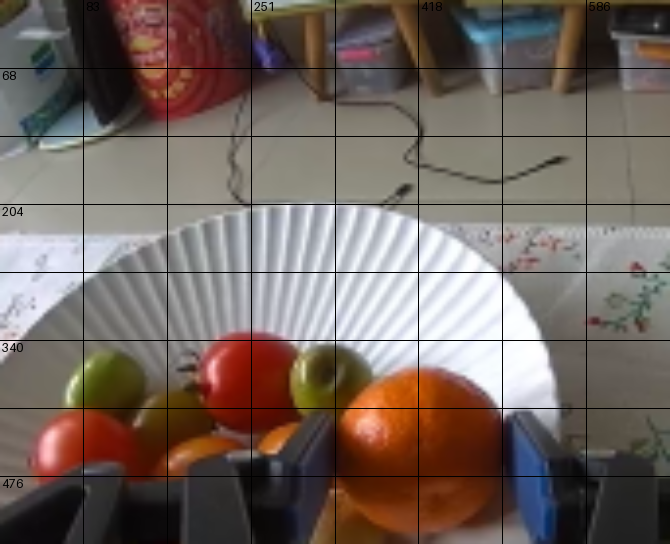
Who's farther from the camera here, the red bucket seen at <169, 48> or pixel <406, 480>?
the red bucket seen at <169, 48>
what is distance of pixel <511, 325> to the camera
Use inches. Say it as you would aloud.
seven inches
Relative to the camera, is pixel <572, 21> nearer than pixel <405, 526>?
no
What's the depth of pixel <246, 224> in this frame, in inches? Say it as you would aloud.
ten inches
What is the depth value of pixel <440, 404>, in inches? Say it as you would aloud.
five inches
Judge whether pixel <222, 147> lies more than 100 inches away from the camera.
no
